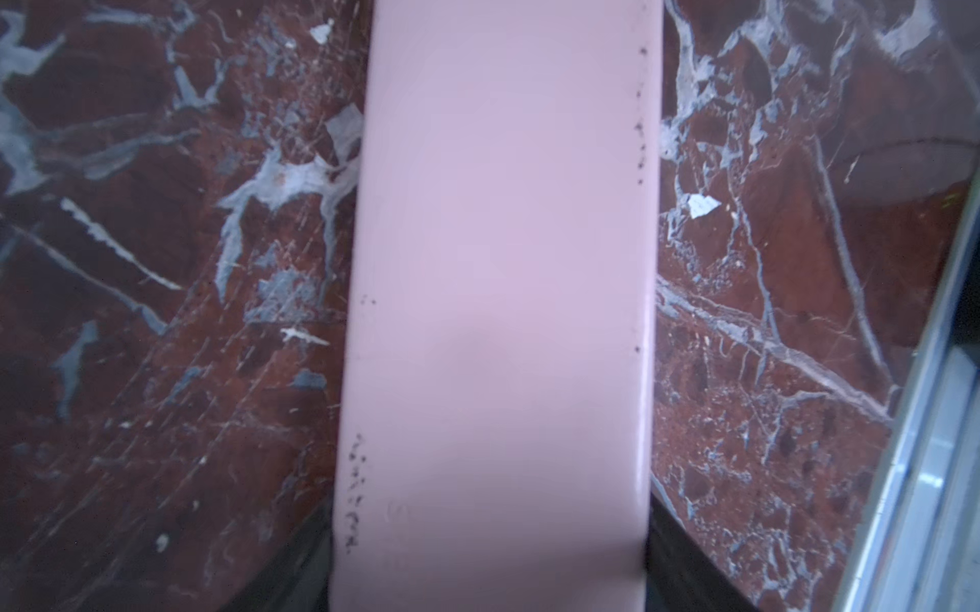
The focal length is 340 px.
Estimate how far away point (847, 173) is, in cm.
17.1
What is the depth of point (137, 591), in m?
0.086
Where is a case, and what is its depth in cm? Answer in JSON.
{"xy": [498, 297], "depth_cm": 8.1}
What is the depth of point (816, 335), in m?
0.159
